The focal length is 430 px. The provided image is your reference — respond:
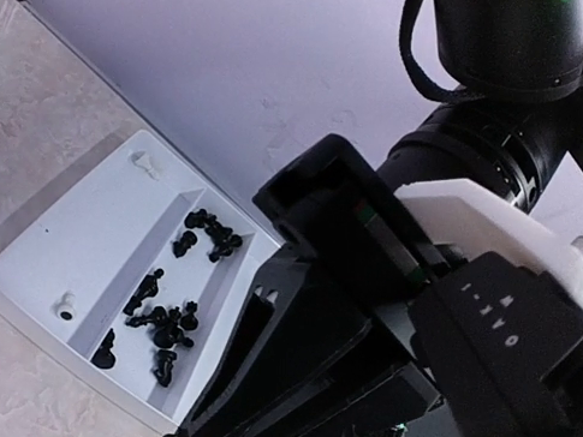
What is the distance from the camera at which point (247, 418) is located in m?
0.110

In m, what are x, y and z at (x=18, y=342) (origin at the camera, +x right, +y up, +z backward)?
(-0.208, -0.094, -0.268)

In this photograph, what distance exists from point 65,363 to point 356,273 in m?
0.277

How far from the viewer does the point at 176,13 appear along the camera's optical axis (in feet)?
1.708

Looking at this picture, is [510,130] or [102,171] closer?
[510,130]

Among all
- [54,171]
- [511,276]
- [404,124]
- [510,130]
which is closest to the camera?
[511,276]

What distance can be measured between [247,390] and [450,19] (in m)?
0.126

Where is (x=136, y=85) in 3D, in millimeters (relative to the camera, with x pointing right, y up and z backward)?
(-229, 202, -589)

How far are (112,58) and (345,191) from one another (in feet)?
1.943

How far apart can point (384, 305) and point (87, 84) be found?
51.5 centimetres

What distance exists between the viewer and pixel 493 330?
65mm

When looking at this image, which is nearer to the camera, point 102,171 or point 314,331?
point 314,331

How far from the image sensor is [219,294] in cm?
42.7

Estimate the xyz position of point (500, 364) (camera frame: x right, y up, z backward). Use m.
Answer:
(0.034, -0.023, -0.060)

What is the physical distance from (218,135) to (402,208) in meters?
0.533

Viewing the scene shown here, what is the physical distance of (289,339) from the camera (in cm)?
10.5

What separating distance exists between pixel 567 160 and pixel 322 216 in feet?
1.818

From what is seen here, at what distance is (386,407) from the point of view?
10.9cm

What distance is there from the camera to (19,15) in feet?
1.505

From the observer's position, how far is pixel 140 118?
20.61 inches

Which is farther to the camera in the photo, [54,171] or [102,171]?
[102,171]

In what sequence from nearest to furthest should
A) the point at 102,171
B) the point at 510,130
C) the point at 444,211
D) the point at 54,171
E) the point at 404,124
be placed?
the point at 444,211
the point at 510,130
the point at 54,171
the point at 102,171
the point at 404,124

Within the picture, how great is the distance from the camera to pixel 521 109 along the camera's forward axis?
0.134 m
